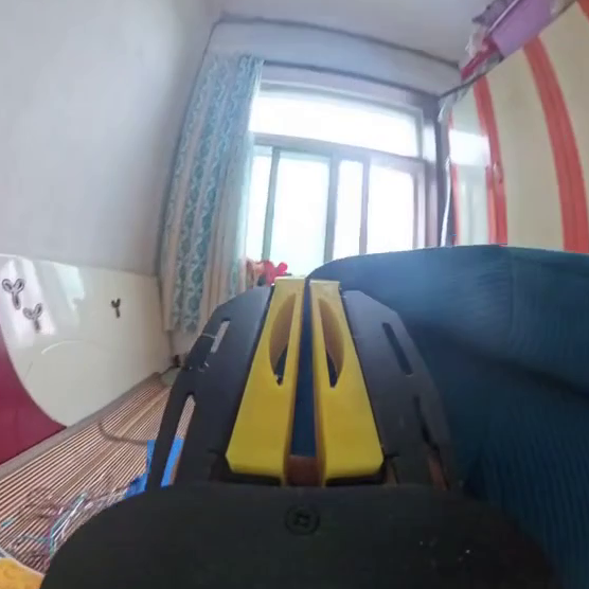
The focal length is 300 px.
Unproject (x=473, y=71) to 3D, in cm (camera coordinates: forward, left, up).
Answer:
(213.1, -174.5, 221.8)

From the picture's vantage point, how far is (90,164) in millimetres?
1243

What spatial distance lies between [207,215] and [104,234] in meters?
0.994

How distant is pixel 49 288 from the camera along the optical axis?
0.941 meters

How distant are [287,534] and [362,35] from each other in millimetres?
3954

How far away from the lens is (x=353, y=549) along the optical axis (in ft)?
0.136

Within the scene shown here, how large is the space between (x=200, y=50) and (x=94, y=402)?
3.191 m

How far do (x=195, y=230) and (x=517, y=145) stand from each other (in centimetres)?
257.5

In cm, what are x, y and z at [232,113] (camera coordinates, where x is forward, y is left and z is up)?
(238.4, 57.2, 162.3)

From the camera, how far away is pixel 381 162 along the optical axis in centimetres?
296.5

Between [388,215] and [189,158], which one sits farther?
[388,215]

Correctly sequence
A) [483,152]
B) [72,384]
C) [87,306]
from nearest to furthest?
1. [72,384]
2. [87,306]
3. [483,152]

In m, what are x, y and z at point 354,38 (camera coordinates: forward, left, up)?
(2.569, -0.637, 2.861)

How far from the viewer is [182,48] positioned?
1971mm

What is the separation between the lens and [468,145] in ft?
7.209

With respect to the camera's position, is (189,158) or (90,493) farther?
(189,158)

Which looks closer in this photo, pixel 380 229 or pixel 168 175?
pixel 168 175

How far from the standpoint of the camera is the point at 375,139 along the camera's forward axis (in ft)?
9.570

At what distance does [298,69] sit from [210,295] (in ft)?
8.154

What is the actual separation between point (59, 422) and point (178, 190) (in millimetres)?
1988

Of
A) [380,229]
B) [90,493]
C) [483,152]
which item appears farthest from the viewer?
[380,229]

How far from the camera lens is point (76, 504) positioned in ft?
2.060

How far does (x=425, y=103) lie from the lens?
2.854 meters
